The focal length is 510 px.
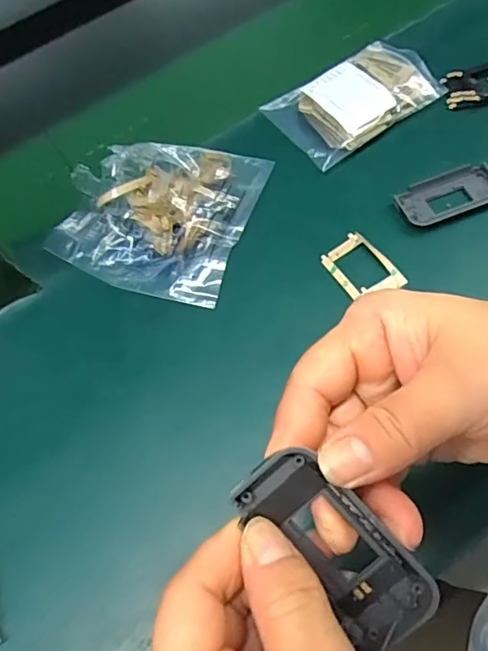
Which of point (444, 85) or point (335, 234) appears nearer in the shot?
point (335, 234)

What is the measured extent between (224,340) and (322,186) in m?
0.149

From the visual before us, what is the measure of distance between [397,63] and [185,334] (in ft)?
0.980

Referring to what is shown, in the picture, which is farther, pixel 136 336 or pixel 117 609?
pixel 136 336

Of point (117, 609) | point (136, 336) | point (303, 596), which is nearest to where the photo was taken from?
point (303, 596)

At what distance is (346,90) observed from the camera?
426 millimetres

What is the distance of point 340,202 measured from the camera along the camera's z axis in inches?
15.42

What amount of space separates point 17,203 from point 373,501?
41.2 cm

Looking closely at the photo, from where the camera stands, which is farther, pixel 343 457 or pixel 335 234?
pixel 335 234

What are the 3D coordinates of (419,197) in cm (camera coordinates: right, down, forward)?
(13.2, -9.7, 38.6)

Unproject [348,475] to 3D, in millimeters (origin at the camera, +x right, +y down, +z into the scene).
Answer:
(35, 50, 169)

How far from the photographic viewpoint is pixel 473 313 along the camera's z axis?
0.602 feet

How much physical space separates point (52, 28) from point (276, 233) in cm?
50.6

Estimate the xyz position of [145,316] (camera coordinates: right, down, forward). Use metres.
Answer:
(-0.070, -0.006, 0.360)

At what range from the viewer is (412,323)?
18.5 cm

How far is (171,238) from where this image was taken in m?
0.384

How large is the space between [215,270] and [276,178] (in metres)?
0.107

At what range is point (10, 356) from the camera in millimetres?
367

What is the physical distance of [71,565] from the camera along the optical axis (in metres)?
0.298

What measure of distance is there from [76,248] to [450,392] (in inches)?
12.15

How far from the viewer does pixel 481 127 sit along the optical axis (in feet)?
1.364

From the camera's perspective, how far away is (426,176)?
394mm

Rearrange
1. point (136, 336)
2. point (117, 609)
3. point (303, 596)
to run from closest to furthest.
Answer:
point (303, 596) < point (117, 609) < point (136, 336)
